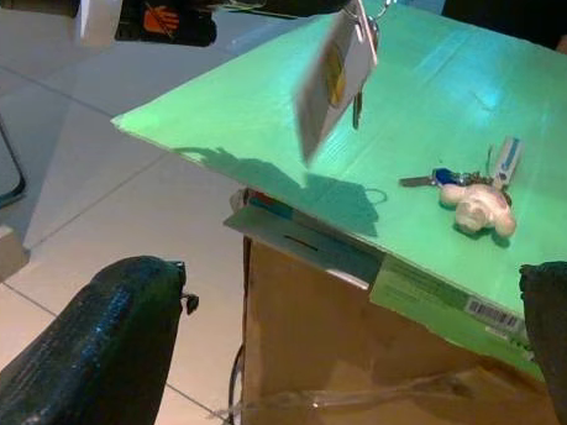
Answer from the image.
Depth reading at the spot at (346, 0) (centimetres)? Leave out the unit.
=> 23
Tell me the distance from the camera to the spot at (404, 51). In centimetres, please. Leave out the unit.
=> 57
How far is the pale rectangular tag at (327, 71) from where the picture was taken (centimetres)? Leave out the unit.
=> 26
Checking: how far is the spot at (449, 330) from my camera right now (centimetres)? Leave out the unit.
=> 33
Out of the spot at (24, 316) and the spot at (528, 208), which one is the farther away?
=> spot at (24, 316)
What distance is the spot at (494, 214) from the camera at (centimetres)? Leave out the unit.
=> 32
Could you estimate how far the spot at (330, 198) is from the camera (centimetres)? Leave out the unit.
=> 35
